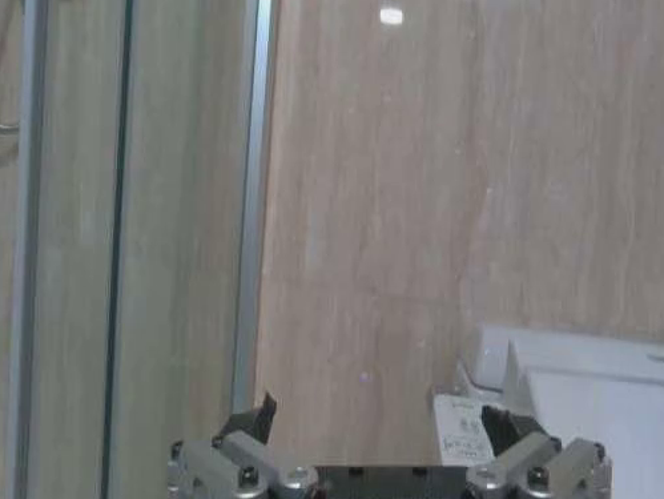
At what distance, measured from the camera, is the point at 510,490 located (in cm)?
11.7

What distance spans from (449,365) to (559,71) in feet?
1.236

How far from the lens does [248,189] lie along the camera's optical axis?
2.138ft

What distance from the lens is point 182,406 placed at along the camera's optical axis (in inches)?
24.13

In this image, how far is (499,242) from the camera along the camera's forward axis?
2.151ft

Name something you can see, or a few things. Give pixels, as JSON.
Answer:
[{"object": "shower glass", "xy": [79, 277]}]

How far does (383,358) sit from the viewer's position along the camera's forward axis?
658mm

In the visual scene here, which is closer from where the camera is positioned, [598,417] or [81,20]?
[598,417]

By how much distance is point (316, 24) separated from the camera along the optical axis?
2.272ft

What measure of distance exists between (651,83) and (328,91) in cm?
49.0

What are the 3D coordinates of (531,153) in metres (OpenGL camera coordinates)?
(0.304, 0.109, -0.639)

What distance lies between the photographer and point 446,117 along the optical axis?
0.656m

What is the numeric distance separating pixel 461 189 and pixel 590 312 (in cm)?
24.7

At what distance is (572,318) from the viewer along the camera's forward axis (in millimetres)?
637

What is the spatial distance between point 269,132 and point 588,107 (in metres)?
0.488

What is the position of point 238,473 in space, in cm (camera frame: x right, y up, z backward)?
(-2.6, -4.8, -12.2)

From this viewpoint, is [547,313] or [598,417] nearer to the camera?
[598,417]
